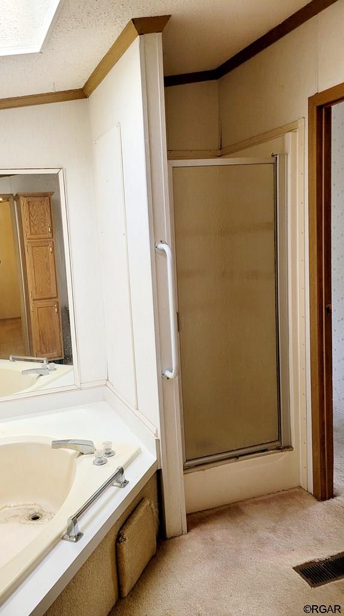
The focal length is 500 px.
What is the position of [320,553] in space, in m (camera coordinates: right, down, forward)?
(0.59, 0.97, 2.00)

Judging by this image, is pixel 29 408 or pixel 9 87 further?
pixel 29 408

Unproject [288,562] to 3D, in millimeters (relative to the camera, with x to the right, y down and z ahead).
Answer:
(453, 987, 1953)

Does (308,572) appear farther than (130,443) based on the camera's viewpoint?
No

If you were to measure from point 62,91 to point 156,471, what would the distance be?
73.2 inches

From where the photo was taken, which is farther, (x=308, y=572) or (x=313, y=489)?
(x=313, y=489)

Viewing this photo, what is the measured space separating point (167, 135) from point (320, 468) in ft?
6.34

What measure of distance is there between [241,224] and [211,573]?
1478 mm

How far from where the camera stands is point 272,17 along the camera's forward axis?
210 centimetres

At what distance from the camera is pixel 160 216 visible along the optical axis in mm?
2006

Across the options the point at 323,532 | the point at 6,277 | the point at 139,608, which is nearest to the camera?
the point at 139,608

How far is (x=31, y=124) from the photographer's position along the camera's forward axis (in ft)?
8.25

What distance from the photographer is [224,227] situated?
233 centimetres

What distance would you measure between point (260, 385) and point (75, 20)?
1.73 metres

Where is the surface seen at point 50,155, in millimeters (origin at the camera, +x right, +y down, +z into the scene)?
(-621, -778, 2570)

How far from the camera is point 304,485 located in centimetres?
248

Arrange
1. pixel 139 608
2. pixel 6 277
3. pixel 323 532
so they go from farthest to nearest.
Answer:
pixel 6 277 → pixel 323 532 → pixel 139 608

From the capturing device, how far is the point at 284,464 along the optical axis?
2461 mm

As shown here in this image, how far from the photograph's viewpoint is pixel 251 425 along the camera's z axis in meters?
2.47

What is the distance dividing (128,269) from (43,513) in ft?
3.78

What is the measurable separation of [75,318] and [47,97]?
1.12 m

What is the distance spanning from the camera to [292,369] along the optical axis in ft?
8.05

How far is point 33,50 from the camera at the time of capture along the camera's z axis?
6.18 feet
